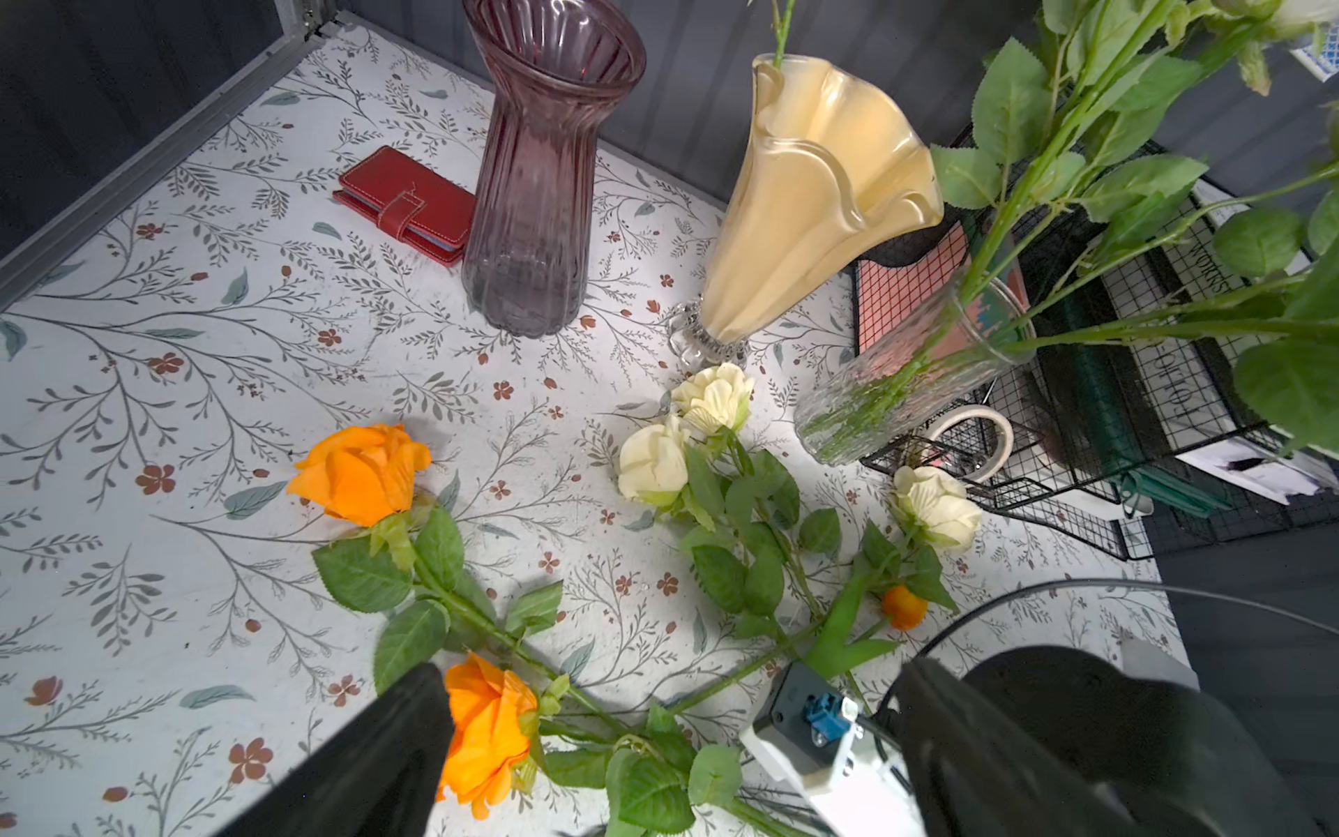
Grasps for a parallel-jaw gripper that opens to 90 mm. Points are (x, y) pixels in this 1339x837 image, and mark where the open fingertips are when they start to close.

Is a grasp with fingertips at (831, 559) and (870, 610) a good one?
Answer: No

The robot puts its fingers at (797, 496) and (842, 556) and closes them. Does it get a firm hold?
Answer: Yes

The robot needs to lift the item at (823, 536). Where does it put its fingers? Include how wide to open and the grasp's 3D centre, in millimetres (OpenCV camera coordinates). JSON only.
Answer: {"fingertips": [[796, 507], [834, 554]], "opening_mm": 51, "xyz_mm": [134, 96, 429]}

